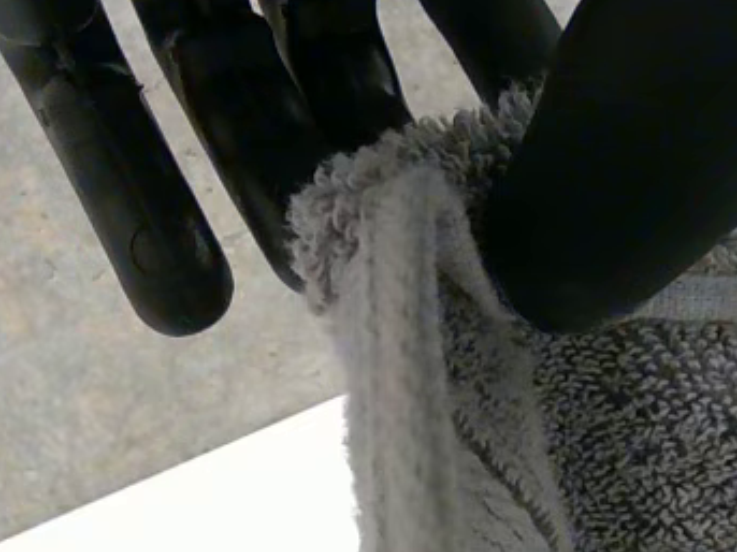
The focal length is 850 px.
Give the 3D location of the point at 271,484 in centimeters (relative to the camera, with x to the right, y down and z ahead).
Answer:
(-6.1, 13.3, 53.8)

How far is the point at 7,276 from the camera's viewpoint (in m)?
0.595

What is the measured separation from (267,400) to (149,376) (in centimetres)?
8.8

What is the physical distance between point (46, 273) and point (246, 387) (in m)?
0.162

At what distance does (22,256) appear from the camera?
1.958ft

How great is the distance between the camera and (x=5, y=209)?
1.942 feet

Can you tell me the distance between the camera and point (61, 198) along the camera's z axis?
0.600 meters

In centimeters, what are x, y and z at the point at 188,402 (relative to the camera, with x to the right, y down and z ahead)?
(-13.3, 9.4, 63.1)

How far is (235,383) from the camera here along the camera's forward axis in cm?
63.8

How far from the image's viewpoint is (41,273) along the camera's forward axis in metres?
0.600

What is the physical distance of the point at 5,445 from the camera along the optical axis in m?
0.602

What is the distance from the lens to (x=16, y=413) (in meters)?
0.603

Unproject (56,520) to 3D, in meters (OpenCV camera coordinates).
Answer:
(-0.220, 0.174, 0.603)

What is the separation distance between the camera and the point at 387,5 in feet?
2.126
